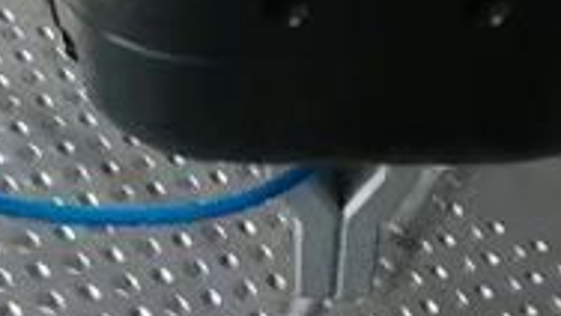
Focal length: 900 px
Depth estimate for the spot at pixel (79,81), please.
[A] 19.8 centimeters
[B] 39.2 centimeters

B

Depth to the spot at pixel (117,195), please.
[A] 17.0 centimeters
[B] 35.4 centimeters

B

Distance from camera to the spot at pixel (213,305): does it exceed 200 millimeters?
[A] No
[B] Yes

B

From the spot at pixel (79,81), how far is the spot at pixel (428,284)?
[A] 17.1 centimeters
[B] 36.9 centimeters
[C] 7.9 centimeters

A

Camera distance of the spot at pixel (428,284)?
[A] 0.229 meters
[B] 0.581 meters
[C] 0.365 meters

C

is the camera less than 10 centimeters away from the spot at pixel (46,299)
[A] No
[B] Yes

A

